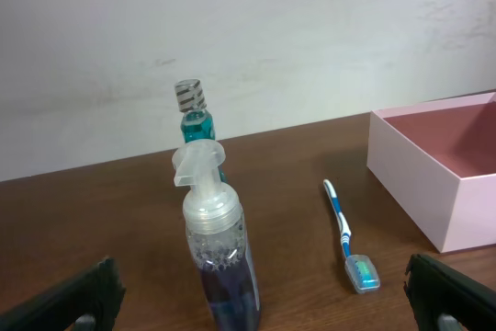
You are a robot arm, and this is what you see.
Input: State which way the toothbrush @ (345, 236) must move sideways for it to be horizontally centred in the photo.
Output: left
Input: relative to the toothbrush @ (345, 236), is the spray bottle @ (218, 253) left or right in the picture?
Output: left
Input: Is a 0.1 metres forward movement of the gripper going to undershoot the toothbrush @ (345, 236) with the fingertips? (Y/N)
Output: Y
